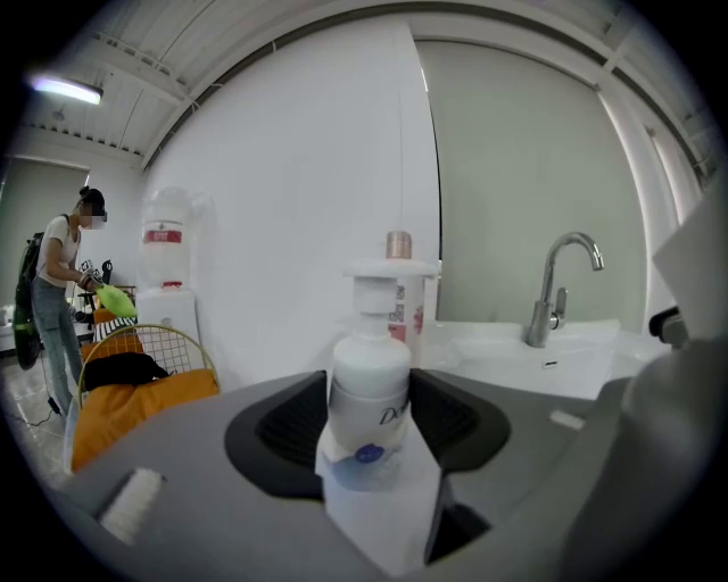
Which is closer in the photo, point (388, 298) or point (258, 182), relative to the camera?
point (388, 298)

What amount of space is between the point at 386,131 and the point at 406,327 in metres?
0.554

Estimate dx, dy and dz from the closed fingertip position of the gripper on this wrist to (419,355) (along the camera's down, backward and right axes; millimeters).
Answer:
(27, -80, 55)

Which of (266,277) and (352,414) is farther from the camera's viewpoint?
(266,277)

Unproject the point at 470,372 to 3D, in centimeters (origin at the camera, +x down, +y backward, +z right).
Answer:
(15.1, -25.9, 18.5)

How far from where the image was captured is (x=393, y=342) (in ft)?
0.288

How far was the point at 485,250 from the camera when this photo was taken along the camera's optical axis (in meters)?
0.500

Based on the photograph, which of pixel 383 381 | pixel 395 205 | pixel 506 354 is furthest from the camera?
pixel 395 205

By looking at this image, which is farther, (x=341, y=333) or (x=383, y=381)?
(x=341, y=333)

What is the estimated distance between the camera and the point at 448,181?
0.509 m

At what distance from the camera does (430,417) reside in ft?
0.228

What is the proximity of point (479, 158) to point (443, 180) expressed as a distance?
0.183m

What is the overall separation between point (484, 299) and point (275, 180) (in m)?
0.820

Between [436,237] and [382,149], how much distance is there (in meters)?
0.297

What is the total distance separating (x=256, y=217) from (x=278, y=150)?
0.269 m

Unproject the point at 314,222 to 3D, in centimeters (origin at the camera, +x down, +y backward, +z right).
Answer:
(-19.0, -46.3, -14.9)

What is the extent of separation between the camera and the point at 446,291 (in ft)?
1.762

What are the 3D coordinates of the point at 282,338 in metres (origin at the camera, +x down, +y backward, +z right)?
(0.165, -0.513, -0.273)

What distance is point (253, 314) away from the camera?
1.769ft

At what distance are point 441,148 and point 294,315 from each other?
78.8cm

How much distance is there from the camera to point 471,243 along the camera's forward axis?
50.9 centimetres

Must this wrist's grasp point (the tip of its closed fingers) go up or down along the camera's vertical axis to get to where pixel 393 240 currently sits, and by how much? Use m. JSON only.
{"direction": "up", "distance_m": 0.109}

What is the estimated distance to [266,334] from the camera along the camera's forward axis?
530 millimetres

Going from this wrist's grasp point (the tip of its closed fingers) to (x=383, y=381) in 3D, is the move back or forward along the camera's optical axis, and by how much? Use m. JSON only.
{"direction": "back", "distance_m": 0.033}

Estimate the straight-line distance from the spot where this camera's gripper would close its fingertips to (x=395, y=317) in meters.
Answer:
0.079

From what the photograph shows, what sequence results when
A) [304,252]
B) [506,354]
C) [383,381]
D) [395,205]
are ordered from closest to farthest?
1. [383,381]
2. [506,354]
3. [395,205]
4. [304,252]

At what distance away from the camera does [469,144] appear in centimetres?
47.4
